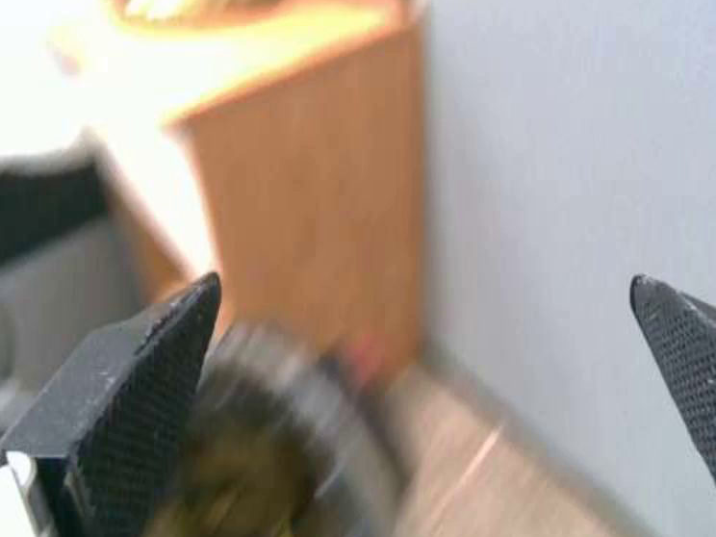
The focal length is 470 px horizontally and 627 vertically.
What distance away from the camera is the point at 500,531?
59.6cm

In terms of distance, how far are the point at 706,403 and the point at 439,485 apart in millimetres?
596

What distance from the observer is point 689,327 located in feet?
0.304

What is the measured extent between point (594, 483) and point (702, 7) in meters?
0.458

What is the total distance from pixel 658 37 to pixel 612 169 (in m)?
0.119

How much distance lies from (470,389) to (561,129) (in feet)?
1.106

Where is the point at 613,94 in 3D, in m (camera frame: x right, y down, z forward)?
(0.260, -0.133, 0.462)

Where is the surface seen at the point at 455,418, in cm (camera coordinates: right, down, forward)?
(14.9, 17.1, 70.5)

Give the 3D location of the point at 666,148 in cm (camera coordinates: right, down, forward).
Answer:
(30.2, -8.8, 44.0)

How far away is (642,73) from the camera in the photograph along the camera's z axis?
1.415ft

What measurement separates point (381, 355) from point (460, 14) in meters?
0.412

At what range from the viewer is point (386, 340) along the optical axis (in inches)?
30.78

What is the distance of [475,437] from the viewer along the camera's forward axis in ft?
2.237

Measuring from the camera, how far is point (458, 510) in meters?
0.620

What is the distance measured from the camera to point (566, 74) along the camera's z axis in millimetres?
498

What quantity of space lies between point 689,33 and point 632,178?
127 millimetres

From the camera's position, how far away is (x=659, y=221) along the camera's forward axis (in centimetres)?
47.7

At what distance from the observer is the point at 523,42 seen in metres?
0.527
